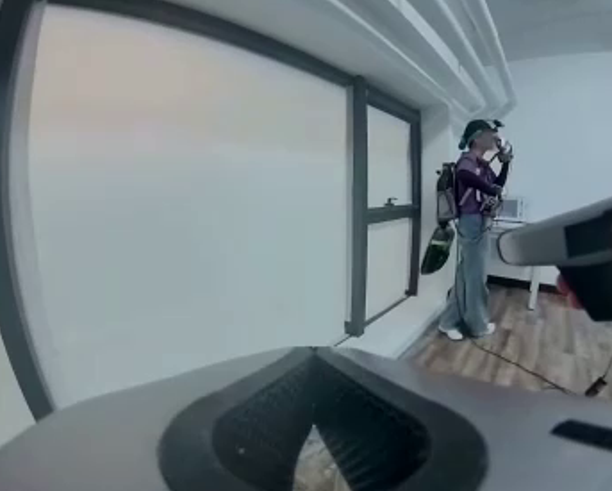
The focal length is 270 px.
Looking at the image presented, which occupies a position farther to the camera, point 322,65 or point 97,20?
point 322,65

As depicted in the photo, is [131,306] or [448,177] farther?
[448,177]

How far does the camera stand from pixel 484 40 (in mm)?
1184

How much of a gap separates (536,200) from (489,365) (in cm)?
190.2

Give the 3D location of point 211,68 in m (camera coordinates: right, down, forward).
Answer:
(-0.399, -0.727, 0.941)

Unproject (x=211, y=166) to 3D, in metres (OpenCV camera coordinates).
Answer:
(-0.386, -0.314, 1.027)

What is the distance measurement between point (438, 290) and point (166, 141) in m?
2.413

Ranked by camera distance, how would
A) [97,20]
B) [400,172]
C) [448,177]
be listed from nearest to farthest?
[97,20] < [448,177] < [400,172]

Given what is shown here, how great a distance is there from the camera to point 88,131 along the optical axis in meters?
0.694

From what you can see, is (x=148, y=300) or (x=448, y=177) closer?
(x=148, y=300)

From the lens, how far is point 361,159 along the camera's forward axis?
5.249 feet

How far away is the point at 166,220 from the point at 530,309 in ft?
9.536

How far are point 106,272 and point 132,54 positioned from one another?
785 mm

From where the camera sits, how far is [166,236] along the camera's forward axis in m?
0.946

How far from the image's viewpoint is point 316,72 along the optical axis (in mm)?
1300

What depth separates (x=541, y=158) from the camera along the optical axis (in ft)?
7.094

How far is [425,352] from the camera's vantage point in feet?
5.613

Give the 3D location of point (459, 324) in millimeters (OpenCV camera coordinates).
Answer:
(1154, 619, 1875)

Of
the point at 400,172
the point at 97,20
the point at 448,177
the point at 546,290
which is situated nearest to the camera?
the point at 97,20

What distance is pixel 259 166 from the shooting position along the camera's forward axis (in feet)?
3.894

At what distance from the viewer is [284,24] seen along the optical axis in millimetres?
935

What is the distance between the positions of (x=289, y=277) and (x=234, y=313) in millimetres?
347

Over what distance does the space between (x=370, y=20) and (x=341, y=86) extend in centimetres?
44.7
